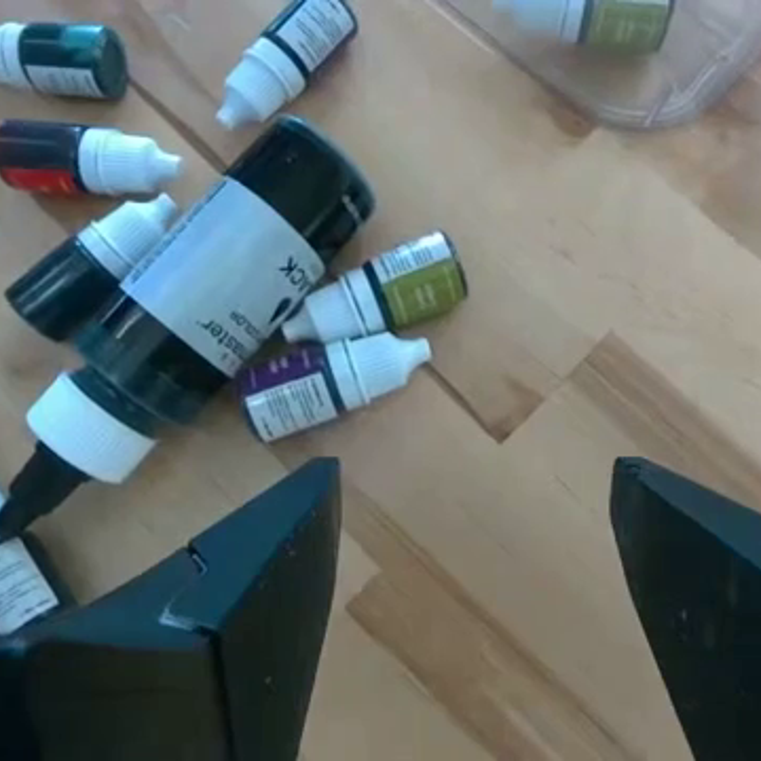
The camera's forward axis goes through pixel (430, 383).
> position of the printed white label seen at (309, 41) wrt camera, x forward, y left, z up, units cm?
19.0, 3.2, 9.4
